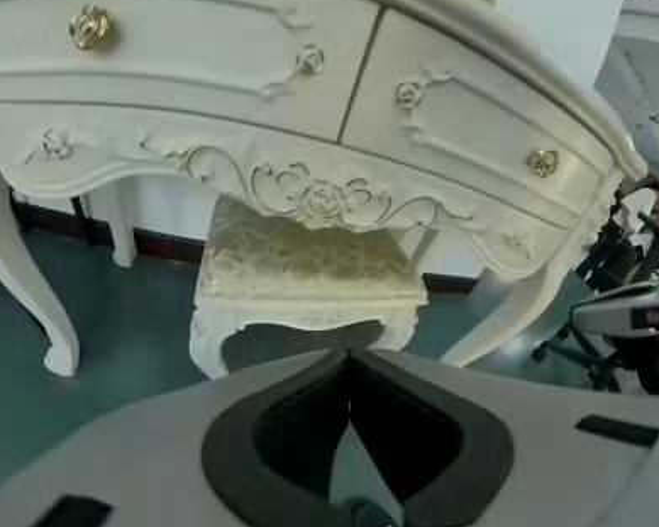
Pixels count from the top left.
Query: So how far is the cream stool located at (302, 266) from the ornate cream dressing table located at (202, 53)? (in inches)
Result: 10.7 inches
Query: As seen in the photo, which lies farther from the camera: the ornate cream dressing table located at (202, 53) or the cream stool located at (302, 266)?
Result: the cream stool
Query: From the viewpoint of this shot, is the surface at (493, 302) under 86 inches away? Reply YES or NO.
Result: YES
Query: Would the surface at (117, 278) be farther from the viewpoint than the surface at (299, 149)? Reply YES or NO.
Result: YES
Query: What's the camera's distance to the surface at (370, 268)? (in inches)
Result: 15.5 inches
